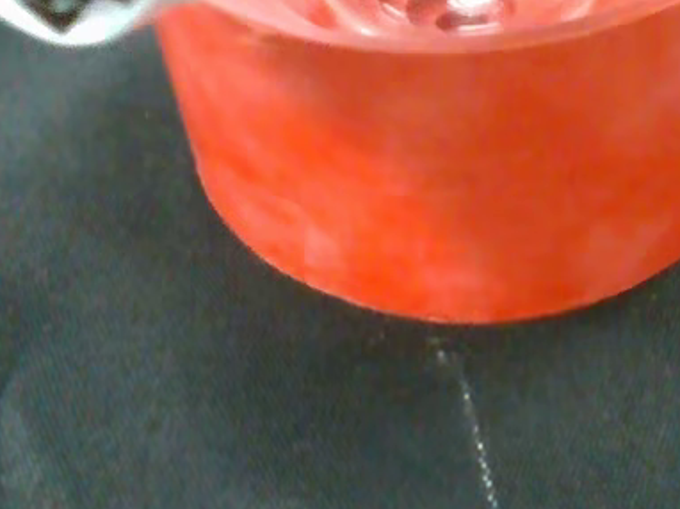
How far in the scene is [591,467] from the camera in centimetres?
13.8

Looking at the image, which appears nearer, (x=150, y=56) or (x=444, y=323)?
(x=444, y=323)

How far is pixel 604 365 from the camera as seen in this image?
0.15m

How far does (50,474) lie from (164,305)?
0.03m

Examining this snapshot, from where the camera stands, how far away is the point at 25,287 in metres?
0.17

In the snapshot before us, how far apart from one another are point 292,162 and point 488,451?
0.05 m

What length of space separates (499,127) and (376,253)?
0.097ft

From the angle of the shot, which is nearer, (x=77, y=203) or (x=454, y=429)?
(x=454, y=429)

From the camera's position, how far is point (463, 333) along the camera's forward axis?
0.15 meters

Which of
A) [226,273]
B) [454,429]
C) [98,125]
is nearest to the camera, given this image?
[454,429]

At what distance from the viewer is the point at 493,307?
152 millimetres

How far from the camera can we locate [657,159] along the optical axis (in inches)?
5.44

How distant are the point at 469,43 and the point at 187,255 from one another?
0.07 m

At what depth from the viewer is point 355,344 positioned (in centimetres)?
15.4

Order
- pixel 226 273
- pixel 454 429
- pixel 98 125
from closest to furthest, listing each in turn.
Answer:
pixel 454 429
pixel 226 273
pixel 98 125

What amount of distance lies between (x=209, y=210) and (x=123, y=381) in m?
0.03

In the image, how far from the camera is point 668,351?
14.8 cm

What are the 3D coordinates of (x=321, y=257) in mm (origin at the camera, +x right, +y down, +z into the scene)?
(-3, 0, 155)

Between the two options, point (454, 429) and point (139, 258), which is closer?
point (454, 429)

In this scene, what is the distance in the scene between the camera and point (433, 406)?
0.480ft

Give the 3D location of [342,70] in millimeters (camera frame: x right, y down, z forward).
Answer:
(0, -21, 124)

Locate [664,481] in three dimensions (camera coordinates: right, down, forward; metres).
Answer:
(0.041, 0.029, 0.136)

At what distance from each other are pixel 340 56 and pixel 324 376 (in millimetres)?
49
